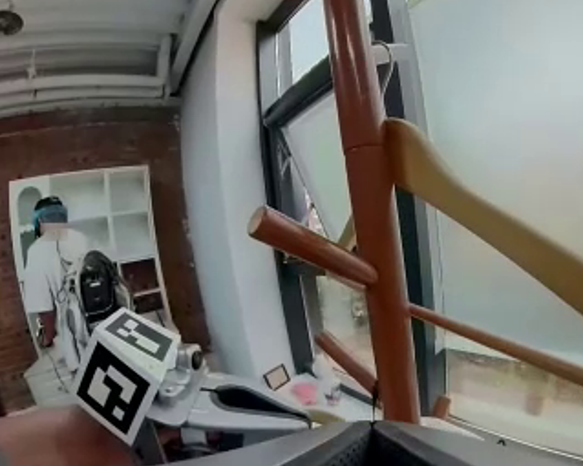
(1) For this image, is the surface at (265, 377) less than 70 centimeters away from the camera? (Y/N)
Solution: N
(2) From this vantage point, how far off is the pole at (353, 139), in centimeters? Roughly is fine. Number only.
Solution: 18
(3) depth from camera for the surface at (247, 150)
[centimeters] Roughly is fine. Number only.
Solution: 161
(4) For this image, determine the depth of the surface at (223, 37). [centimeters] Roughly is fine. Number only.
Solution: 159
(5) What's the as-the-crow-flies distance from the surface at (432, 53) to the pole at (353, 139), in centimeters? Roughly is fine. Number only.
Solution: 93
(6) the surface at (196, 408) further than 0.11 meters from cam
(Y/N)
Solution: Y
